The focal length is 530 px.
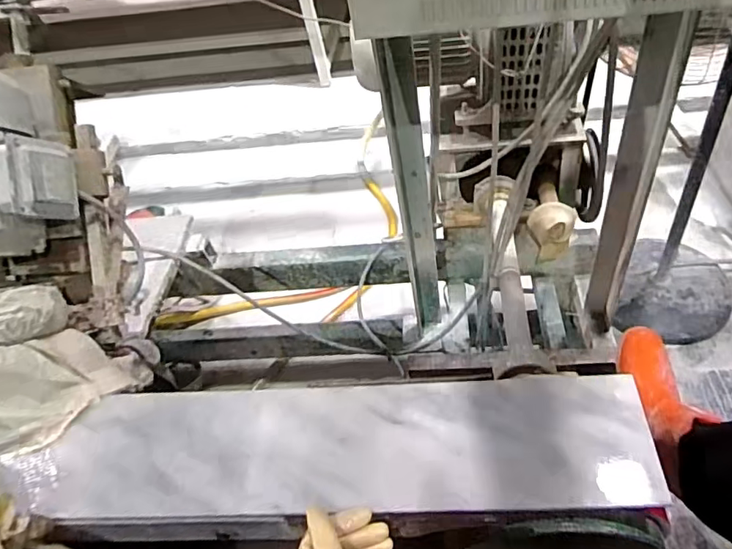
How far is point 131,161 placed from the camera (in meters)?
2.148

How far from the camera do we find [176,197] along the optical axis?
1880mm

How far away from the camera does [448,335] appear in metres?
1.106

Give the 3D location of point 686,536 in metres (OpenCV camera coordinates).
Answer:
(0.677, 0.551, 1.065)

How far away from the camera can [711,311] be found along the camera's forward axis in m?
1.414

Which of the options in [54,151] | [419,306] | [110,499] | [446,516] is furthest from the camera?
[419,306]

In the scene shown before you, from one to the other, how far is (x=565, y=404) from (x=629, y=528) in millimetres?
135

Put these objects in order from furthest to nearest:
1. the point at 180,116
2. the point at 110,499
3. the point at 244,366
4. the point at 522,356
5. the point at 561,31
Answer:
1. the point at 180,116
2. the point at 244,366
3. the point at 561,31
4. the point at 522,356
5. the point at 110,499

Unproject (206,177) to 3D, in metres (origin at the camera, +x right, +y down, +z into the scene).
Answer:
(-0.602, -0.377, 2.109)

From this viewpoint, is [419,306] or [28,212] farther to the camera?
[419,306]

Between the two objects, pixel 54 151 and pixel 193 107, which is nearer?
pixel 54 151

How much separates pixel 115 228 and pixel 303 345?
0.646 m

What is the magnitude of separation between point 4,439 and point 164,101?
183.3 centimetres

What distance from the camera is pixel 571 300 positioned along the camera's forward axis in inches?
47.07

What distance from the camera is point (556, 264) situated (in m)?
1.119

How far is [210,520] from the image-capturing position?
587 millimetres

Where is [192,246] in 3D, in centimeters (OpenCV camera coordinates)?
(-35.8, -5.9, 115.4)

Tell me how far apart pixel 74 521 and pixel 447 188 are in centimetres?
80.9

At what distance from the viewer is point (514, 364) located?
769mm

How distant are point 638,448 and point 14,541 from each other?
62.8 cm

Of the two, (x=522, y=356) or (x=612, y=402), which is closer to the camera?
(x=612, y=402)

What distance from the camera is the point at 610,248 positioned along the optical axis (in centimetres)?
95.0

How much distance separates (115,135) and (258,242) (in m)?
0.716
